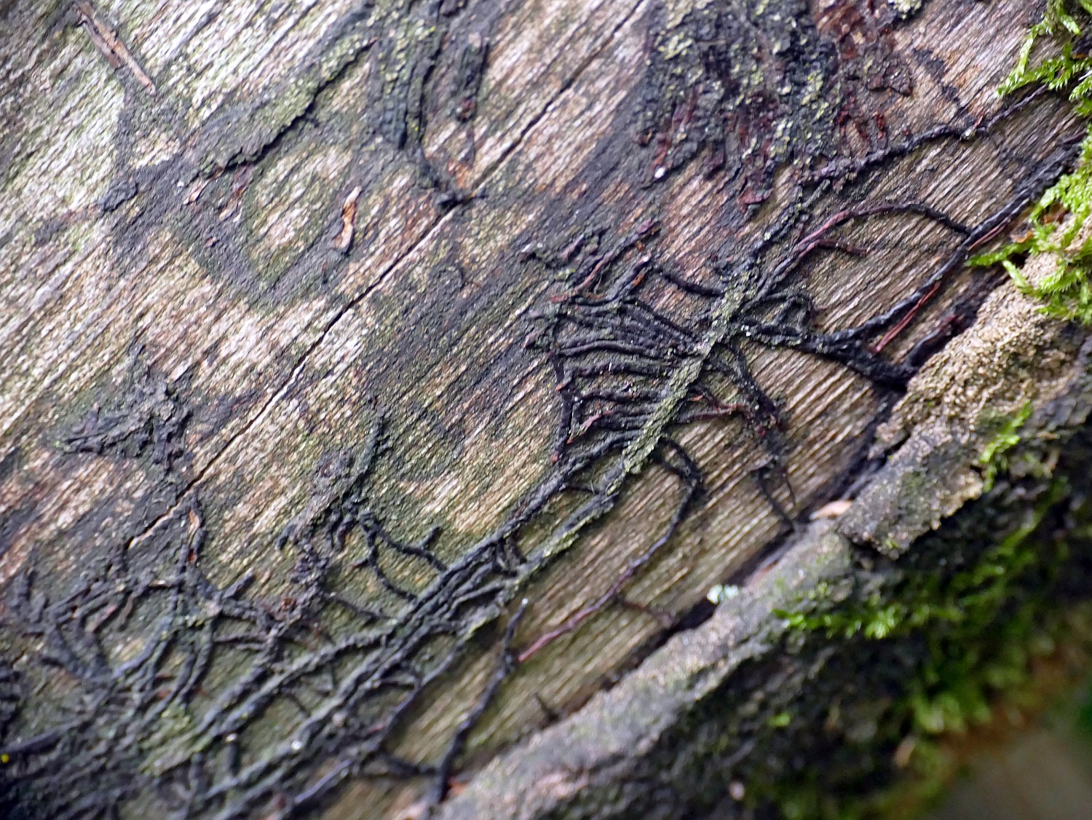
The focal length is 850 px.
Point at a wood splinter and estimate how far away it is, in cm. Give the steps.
Pixel: (347, 222)
Endpoints: (341, 251), (357, 186)
Apparent size = sqrt((357 - 341)^2 + (251 - 186)^2) = 67 px
Physical size: about 1.7 cm
Distance = focal length * physical size / apparent size = 850 * 1.7 / 67 = 21.6 cm
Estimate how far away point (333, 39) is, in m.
0.207
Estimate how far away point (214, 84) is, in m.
0.207
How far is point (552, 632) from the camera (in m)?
0.240
